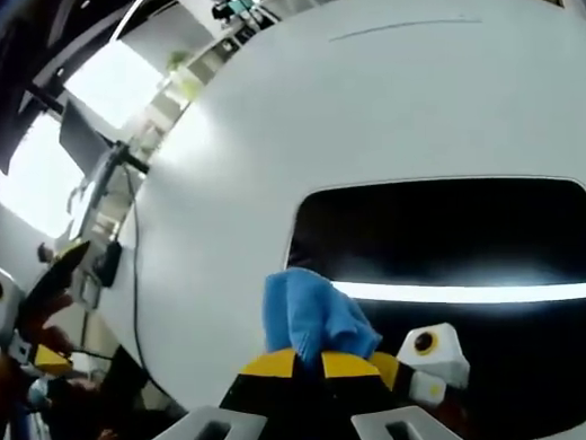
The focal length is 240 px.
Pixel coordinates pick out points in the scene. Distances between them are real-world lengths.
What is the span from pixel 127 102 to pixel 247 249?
4.865 metres

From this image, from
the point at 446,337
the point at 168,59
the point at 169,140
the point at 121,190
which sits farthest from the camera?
the point at 168,59

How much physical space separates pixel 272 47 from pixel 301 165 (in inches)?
21.21

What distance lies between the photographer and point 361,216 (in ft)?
0.499

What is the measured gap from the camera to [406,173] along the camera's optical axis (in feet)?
0.502

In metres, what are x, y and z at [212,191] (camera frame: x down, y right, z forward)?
(-0.036, -0.098, 0.278)

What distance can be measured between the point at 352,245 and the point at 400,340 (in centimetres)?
6.5

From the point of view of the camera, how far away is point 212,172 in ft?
0.993

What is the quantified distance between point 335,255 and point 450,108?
16.4cm

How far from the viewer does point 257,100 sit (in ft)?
1.144

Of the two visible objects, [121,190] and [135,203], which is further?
[121,190]

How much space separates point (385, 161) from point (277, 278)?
0.117 metres

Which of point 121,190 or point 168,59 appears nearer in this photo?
point 121,190

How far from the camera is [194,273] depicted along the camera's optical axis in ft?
0.733

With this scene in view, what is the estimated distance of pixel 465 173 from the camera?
0.128 meters

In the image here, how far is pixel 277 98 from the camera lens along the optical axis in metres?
0.315

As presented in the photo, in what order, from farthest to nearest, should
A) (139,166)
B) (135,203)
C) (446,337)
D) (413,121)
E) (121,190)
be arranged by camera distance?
(121,190), (139,166), (135,203), (413,121), (446,337)

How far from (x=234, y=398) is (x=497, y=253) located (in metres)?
0.143

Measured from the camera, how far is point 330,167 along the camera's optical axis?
193 mm

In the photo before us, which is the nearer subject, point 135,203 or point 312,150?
point 312,150

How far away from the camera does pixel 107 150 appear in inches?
20.56

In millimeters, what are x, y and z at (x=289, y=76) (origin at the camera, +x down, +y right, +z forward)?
(-240, -7, 343)

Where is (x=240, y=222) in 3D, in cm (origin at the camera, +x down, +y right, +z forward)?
(0.2, -4.9, 21.8)
